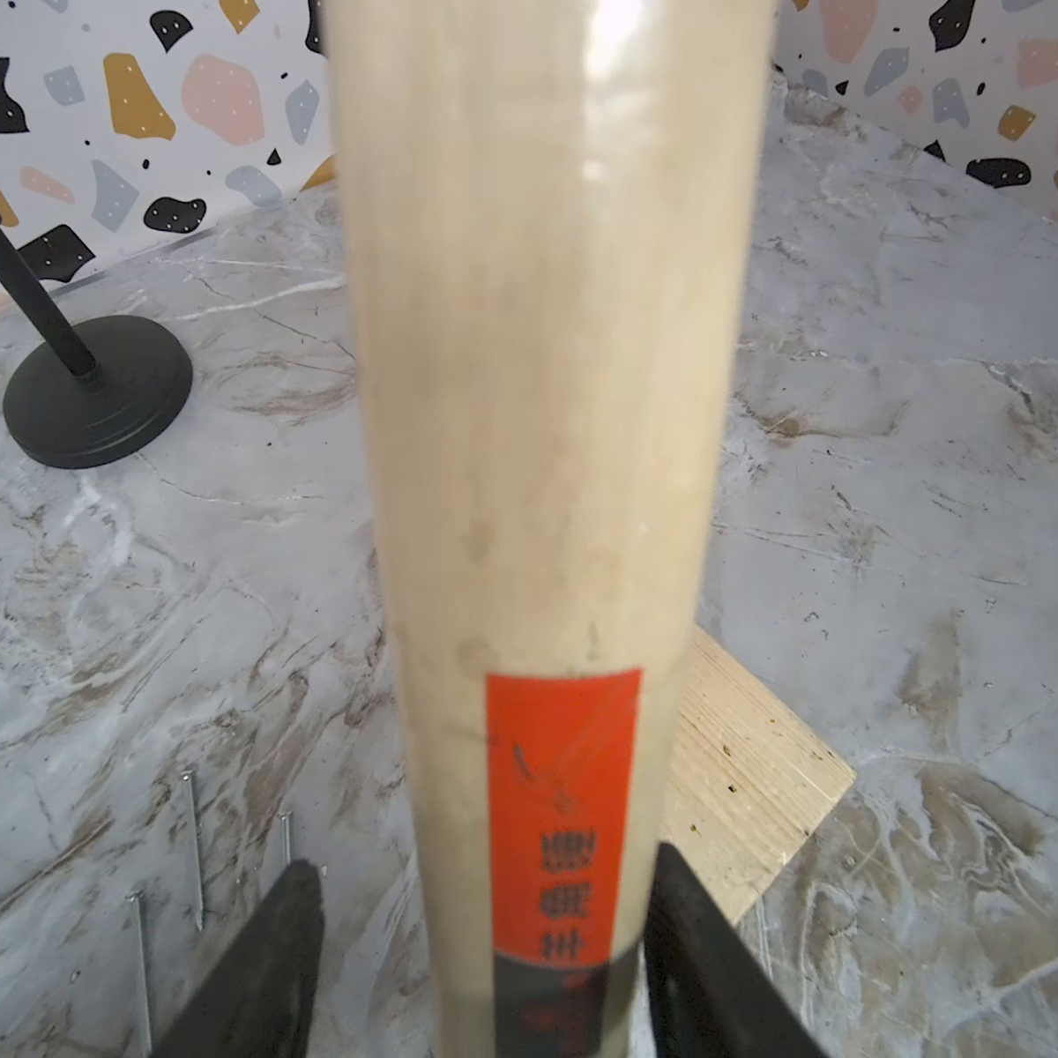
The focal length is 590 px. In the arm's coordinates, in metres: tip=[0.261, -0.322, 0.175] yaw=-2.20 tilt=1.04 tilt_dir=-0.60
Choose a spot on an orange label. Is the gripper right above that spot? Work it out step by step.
Orange label: pixel (563, 808)
Going straight down, the gripper lands at: (458, 887)
Offset right in the image ≈ 0.013 m
Offset up in the image ≈ 0.004 m
Image right, in the arm's axes = (cos(yaw), sin(yaw)) = (cos(-2.20), sin(-2.20)) = (-0.589, -0.808)
Image up, in the arm's axes = (-sin(yaw), cos(yaw)) = (0.808, -0.589)
Move = offset right * image right + offset up * image up = 0.013 * (-0.589, -0.808) + 0.004 * (0.808, -0.589) = (-0.004, -0.013) m
Target = tip + move = (0.261, -0.322) + (-0.004, -0.013) = (0.257, -0.335) m
Length of the move = sqrt((-0.004)^2 + (-0.013)^2) = 0.014 m
Lined up (within 0.02 m)? 0.014 < 0.02, so yes
